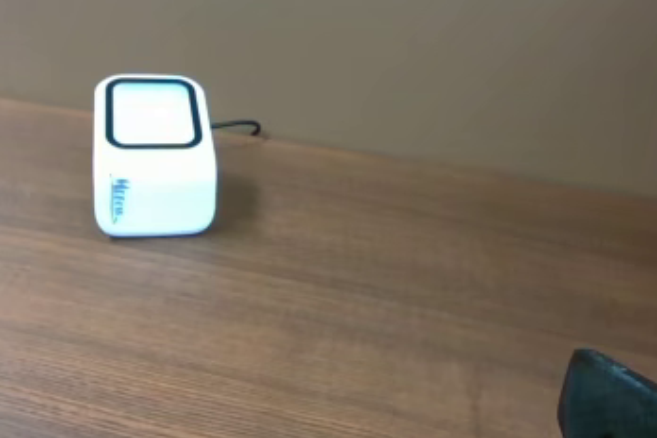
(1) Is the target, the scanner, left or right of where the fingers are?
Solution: left
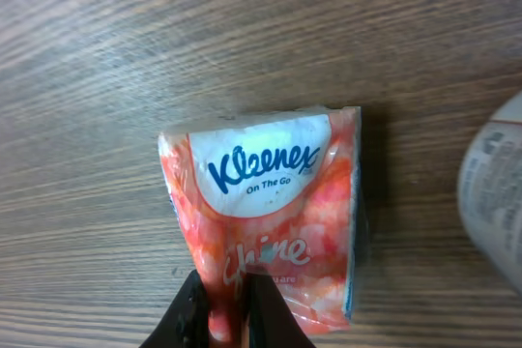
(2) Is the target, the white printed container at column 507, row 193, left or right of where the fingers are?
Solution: right
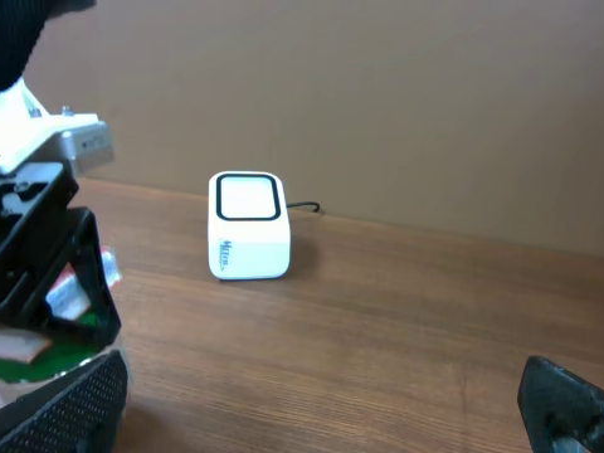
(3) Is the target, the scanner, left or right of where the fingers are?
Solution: left
